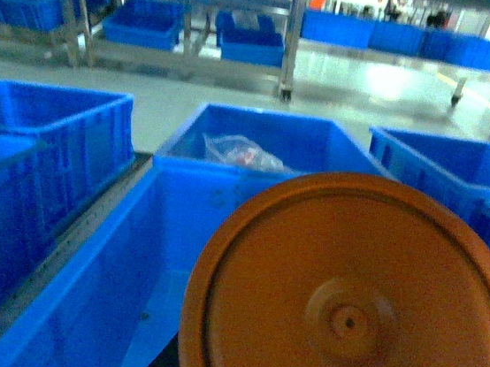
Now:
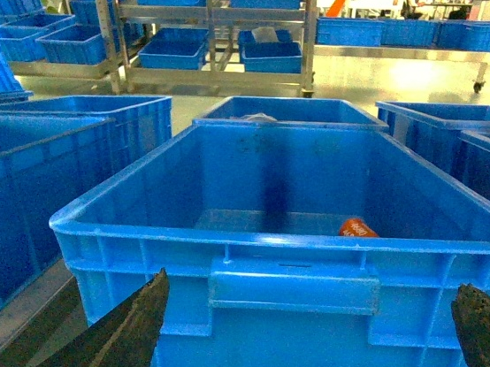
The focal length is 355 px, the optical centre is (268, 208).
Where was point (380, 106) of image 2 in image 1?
[375, 134]
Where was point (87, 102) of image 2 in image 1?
[24, 91]
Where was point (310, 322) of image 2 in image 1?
out of view
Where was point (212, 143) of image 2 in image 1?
[178, 192]
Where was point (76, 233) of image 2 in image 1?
out of view
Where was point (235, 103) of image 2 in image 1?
[210, 114]
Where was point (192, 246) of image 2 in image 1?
out of view
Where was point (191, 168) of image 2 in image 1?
[146, 234]
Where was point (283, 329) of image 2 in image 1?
out of view
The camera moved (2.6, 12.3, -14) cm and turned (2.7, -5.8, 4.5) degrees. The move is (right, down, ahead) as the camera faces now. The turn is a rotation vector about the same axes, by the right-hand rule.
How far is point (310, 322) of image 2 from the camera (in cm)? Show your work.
In image 1: out of view, so can't triangulate
Estimated depth ≈ 23.6 cm
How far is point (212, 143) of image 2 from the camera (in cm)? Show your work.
In image 1: (178, 192)
Lens distortion: small
Corrected for the turn = (178, 192) rotated by (-2.7, 5.8, -4.5) degrees = (215, 214)
Shift in y = 214 - 143 = 71 px
Pixels from centre = 214 - 208 = 6 px
Depth = (focal length * move down - pixels from centre * move ahead) / shift = (355 * 12.3 - 6 * (-14)) / 71 = (4366.5 - (-84)) / 71 = 4450.5 / 71 = 62.7 cm
